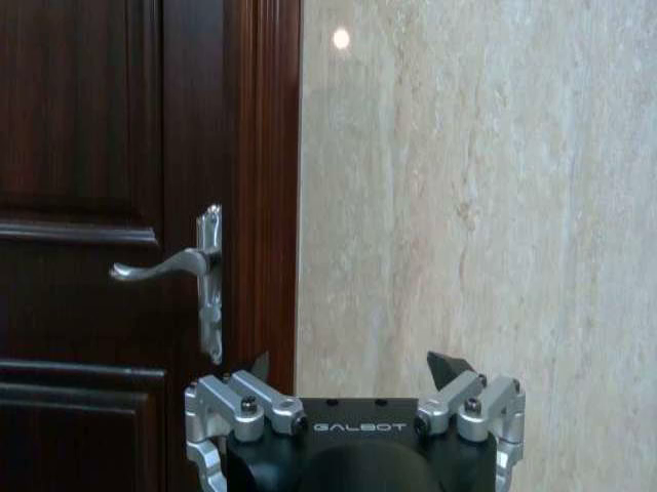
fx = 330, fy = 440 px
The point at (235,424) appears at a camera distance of 13.0 cm.
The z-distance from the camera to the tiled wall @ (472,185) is 29.7 cm.
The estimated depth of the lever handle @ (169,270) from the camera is 36.7 cm.
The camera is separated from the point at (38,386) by 43.7 cm.
